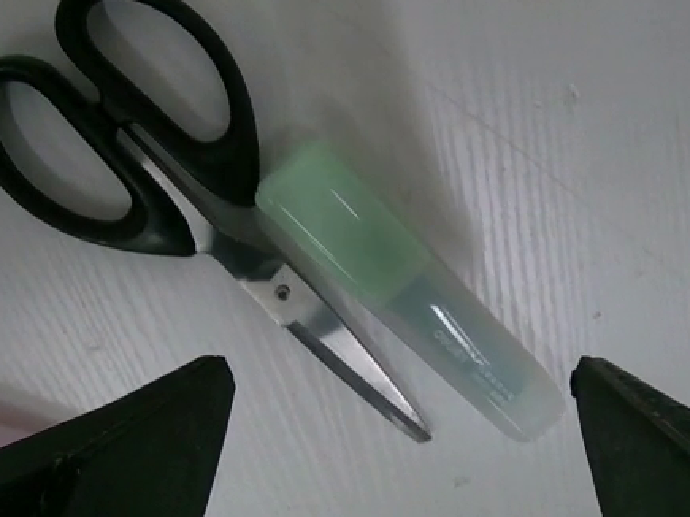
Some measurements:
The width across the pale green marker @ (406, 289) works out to 0.9 inches.
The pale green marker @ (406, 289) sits 6.7 inches from the camera.
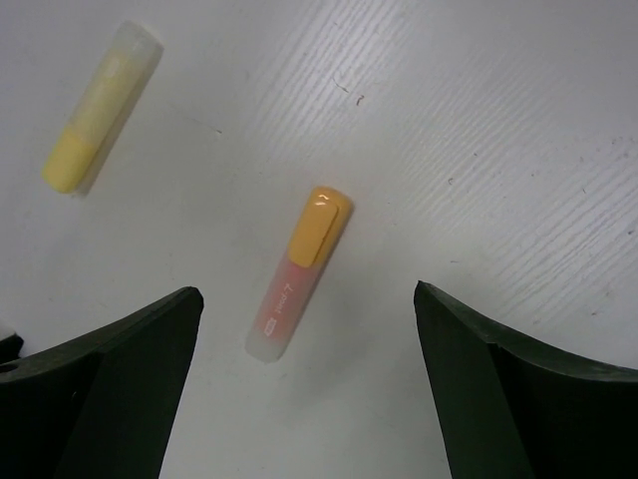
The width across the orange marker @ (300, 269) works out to 1.0 inches.
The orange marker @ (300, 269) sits 9.2 inches from the camera.
